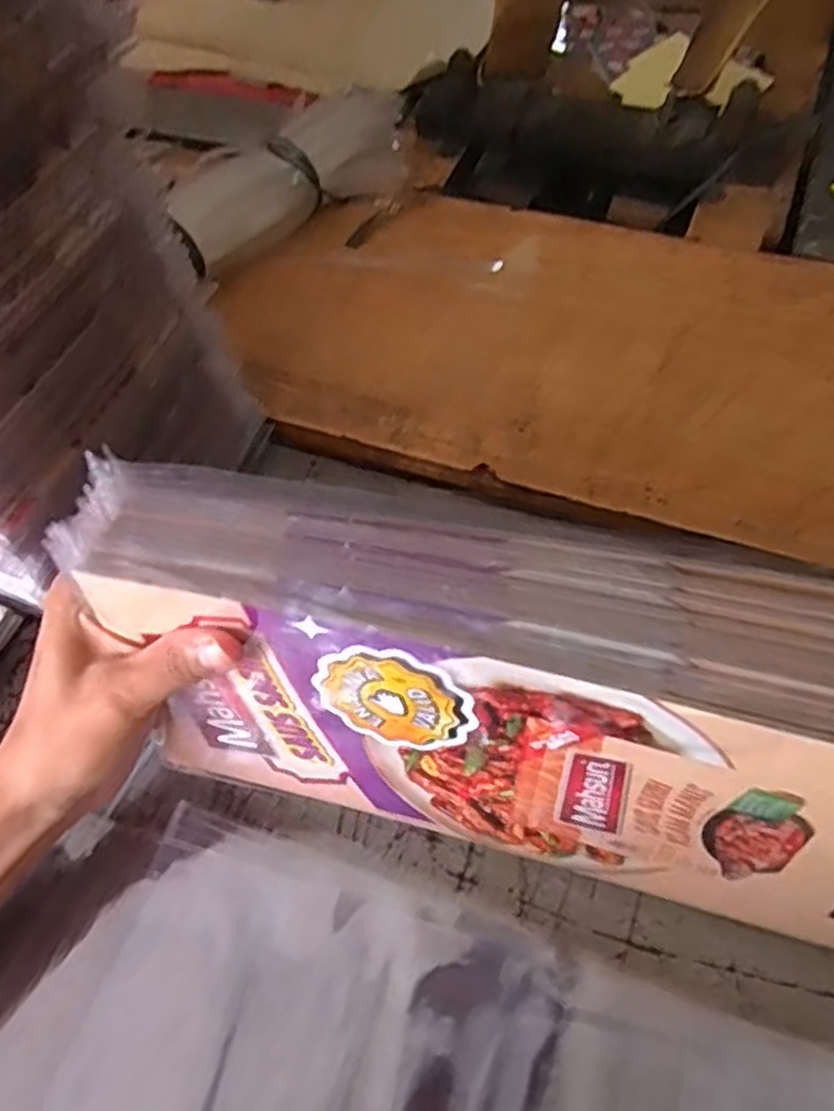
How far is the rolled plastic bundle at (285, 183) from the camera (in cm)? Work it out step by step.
Edge pixels: (169, 216), (402, 105)
True size ≈ 16.9 cm
Apparent size = sqrt((402 - 169)^2 + (216 - 105)^2) = 258 px
Focal length ≈ 780 px
Depth = focal length * true size / apparent size = 780 * 16.9 / 258 = 51.1 cm
